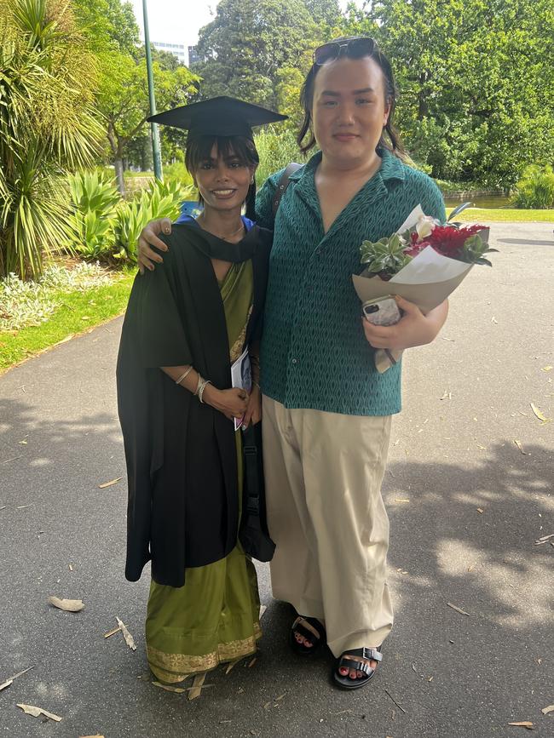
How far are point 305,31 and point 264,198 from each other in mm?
63637

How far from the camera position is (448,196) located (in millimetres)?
29016

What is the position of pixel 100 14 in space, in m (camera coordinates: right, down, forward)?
(-6.35, -12.80, 21.27)

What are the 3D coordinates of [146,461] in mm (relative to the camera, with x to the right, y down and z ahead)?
(-465, 330, 2092)

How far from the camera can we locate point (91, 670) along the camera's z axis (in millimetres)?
2326

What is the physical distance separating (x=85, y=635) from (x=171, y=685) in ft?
1.61

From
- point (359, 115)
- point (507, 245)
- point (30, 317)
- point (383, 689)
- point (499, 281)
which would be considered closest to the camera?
point (359, 115)

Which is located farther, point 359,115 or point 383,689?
point 383,689

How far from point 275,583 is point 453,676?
0.79 meters

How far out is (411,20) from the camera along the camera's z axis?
28.2 m

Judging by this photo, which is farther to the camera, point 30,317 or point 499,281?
point 499,281

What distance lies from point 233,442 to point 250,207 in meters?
0.91

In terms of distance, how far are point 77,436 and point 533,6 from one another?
33333mm

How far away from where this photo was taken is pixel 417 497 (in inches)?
142

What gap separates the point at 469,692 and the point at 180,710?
1.08 metres

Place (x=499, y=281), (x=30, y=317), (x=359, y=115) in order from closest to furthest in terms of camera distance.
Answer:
(x=359, y=115), (x=30, y=317), (x=499, y=281)

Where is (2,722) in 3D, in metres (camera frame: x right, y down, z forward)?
(-0.98, 1.26, 2.10)

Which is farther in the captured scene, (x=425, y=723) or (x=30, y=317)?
(x=30, y=317)

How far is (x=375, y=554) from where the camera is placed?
7.39 feet

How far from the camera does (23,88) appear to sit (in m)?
6.98

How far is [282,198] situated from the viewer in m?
2.20

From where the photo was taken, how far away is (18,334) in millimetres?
6352

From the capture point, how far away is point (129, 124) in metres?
29.9
